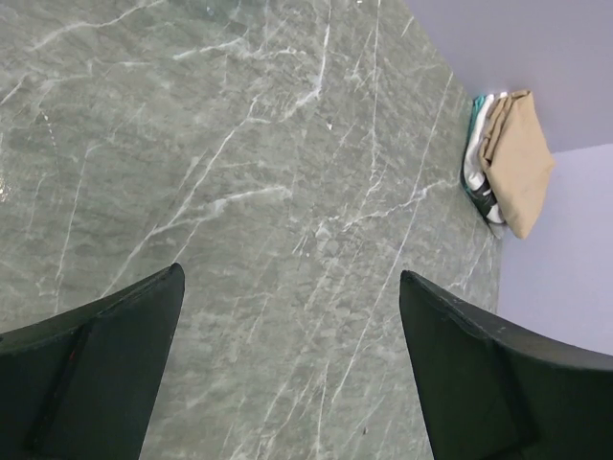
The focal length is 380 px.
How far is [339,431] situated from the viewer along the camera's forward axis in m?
0.439

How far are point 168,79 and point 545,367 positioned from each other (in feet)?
1.085

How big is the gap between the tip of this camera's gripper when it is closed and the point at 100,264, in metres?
0.186

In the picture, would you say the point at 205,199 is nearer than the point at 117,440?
No

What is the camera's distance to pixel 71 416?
79 millimetres

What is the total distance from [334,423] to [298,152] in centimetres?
31.2

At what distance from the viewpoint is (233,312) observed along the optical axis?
13.59 inches

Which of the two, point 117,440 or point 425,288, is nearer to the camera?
point 117,440

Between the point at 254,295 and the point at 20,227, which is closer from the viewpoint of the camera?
the point at 20,227

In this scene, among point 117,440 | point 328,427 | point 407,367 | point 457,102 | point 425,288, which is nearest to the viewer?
point 117,440

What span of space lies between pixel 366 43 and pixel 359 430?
51.0 cm

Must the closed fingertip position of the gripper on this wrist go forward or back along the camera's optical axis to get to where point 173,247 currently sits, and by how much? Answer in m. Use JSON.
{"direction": "forward", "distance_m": 0.159}

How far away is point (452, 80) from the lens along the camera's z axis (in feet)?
2.309

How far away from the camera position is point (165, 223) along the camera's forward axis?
304mm

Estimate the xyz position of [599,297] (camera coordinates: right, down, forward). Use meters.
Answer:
(0.571, 0.126, 0.720)

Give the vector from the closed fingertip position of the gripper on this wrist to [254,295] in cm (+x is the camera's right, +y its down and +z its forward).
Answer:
(-4.3, 4.3, 21.3)

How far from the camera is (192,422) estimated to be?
1.024 ft

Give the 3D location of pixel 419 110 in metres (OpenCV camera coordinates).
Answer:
(0.185, -0.198, 0.606)

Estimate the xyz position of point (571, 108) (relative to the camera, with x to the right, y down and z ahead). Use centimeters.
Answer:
(52.4, -24.3, 72.9)

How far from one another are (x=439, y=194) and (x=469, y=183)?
0.285 ft

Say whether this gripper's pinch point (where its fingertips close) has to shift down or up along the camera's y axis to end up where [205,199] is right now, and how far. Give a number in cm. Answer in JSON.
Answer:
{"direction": "up", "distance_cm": 4.6}

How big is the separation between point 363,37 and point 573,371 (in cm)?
54.0

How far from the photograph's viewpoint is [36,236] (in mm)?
243

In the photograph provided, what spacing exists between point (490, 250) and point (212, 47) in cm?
70.0

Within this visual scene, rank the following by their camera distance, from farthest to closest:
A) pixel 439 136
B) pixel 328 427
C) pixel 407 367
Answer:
pixel 439 136 → pixel 407 367 → pixel 328 427

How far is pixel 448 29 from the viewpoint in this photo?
2.042 ft

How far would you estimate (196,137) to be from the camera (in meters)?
0.328
